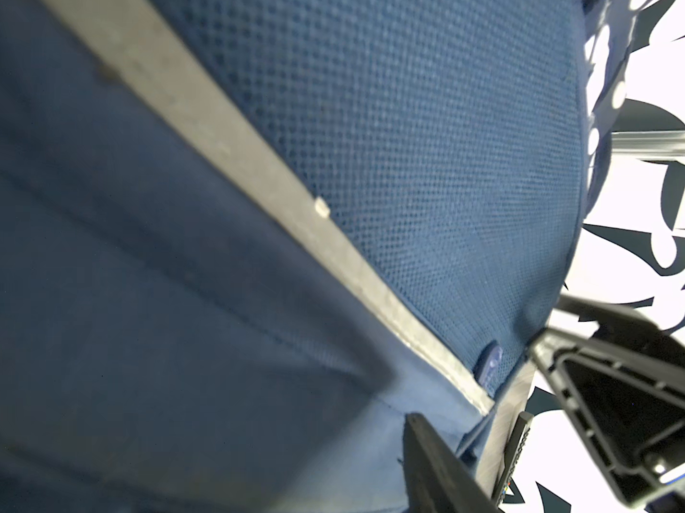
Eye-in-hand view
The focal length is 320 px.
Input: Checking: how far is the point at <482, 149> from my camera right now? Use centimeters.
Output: approx. 9.2 centimeters
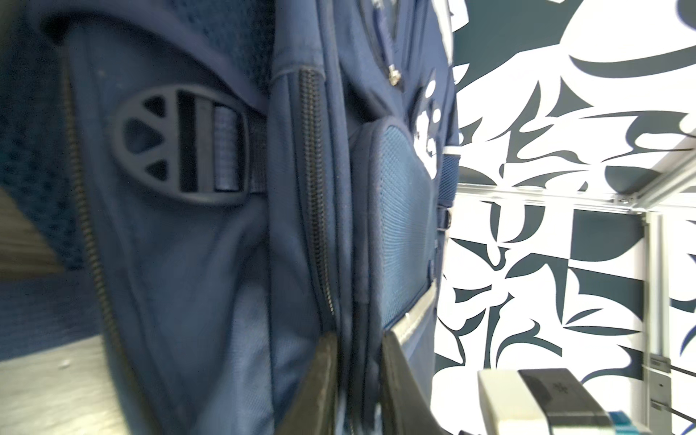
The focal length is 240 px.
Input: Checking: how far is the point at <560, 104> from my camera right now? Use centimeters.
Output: approx. 40.1 centimeters
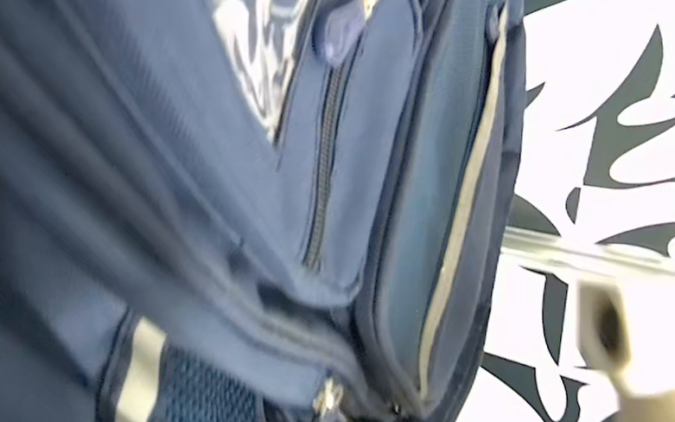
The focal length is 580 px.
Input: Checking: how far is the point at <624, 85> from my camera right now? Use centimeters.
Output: approx. 61.9 centimeters
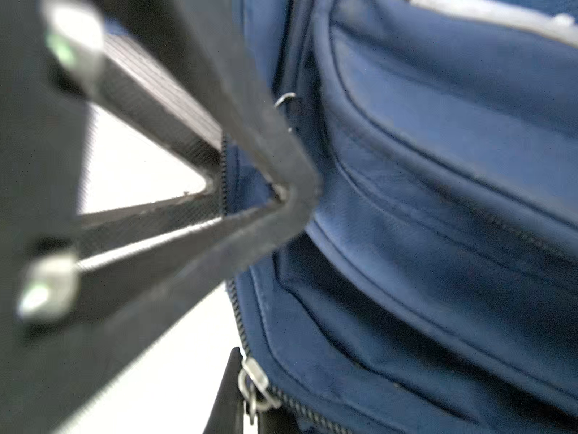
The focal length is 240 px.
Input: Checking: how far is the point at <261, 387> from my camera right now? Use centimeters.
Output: approx. 7.3 centimeters
